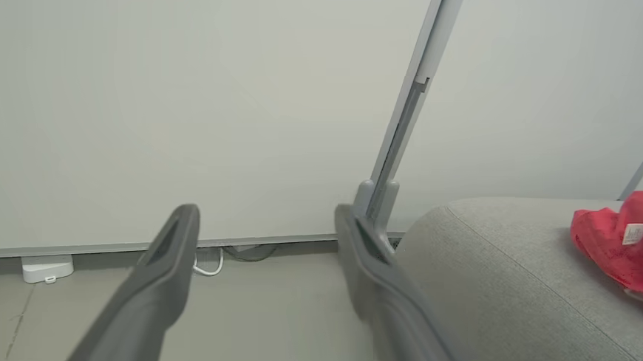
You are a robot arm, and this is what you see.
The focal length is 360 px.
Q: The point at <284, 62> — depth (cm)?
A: Approximately 69.5 centimetres
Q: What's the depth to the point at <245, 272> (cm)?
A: Approximately 85.6 centimetres
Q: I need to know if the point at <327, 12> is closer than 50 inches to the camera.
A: Yes
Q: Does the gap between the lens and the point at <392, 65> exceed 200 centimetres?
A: No
